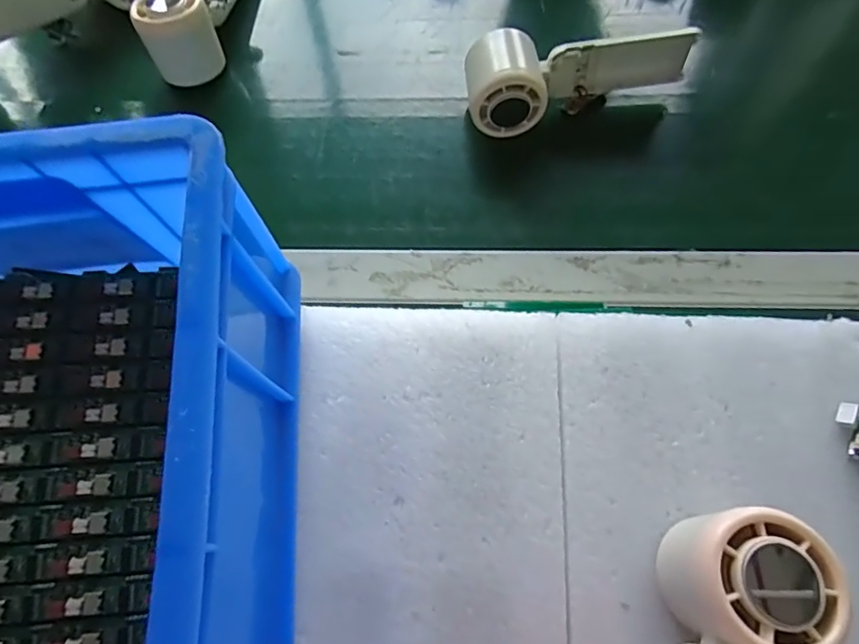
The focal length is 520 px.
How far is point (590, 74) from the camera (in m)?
0.366
